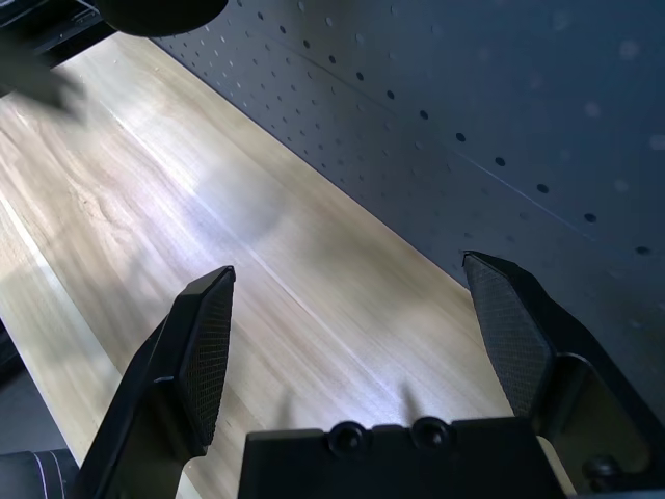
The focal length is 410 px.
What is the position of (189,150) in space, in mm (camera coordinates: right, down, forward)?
(-136, -98, 405)

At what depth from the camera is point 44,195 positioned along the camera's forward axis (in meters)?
0.392

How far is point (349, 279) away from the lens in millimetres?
334

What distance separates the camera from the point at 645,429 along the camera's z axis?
65 millimetres

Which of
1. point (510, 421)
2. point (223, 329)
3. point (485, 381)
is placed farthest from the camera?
point (485, 381)

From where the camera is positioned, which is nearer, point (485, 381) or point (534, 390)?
point (534, 390)

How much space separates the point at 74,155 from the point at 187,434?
0.418 meters

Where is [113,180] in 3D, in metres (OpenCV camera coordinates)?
(-0.206, -0.066, 0.392)

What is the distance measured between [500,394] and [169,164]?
13.76 inches

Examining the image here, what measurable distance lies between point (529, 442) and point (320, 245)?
291mm

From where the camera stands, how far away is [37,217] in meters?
0.379

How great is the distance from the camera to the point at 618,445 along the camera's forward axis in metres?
0.068

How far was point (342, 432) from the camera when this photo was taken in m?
0.064

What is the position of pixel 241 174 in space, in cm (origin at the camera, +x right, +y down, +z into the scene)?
(-8.1, -7.1, 38.7)

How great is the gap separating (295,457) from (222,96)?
0.431m

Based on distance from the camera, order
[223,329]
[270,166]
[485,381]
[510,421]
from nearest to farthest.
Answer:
[510,421] < [223,329] < [485,381] < [270,166]

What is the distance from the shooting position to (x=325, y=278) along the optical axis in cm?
33.5

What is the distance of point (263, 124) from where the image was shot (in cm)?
40.0

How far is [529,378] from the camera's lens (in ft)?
0.286

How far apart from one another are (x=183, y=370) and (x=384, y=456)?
43mm

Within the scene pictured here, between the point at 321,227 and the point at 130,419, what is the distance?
292mm

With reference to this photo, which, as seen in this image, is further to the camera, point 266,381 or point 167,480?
point 266,381

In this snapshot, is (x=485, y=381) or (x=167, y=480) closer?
(x=167, y=480)
